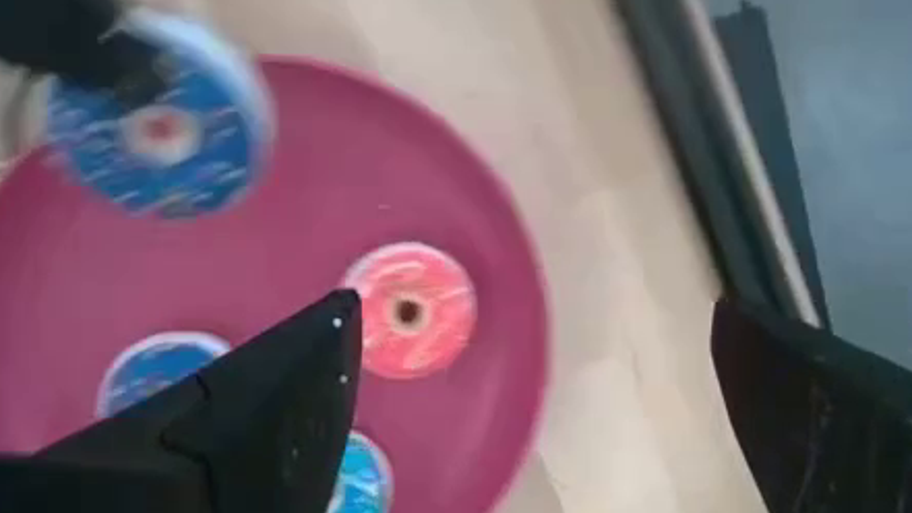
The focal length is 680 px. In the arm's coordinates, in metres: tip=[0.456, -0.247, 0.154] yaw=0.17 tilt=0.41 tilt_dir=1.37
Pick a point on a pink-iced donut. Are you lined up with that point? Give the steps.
Pink-iced donut: at (410, 282)
Spot straight below the gripper: (451, 286)
Error right in the picture ≈ -0.015 m
Error up in the picture ≈ 0.002 m
Picture right, in the arm's axes = (cos(yaw), sin(yaw)) = (cos(0.17), sin(0.17)) = (0.986, 0.169)
Picture up, in the arm's axes = (-sin(yaw), cos(yaw)) = (-0.169, 0.986)
Move = error right × picture right + error up × picture up = -0.015 × (0.986, 0.169) + 0.002 × (-0.169, 0.986) = (-0.015, -0.001) m
New position = tip + move = (0.456, -0.247) + (-0.015, -0.001) = (0.441, -0.248) m
Distance to move = √((-0.015)² + (-0.001)²) = 0.015 m
Lined up (within 0.02 m)? 0.015 < 0.02, so yes
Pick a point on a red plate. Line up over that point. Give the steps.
Red plate: at (85, 278)
Spot straight below the gripper: (451, 286)
Error right in the picture ≈ -0.125 m
Error up in the picture ≈ 0.003 m
Picture right, in the arm's axes = (cos(yaw), sin(yaw)) = (cos(0.17), sin(0.17)) = (0.986, 0.169)
Picture up, in the arm's axes = (-sin(yaw), cos(yaw)) = (-0.169, 0.986)
Move = error right × picture right + error up × picture up = -0.125 × (0.986, 0.169) + 0.003 × (-0.169, 0.986) = (-0.124, -0.018) m
New position = tip + move = (0.456, -0.247) + (-0.124, -0.018) = (0.332, -0.265) m
Distance to move = √((-0.124)² + (-0.018)²) = 0.125 m
Lined up already (within 0.02 m)? 0.125 ≥ 0.02, so no
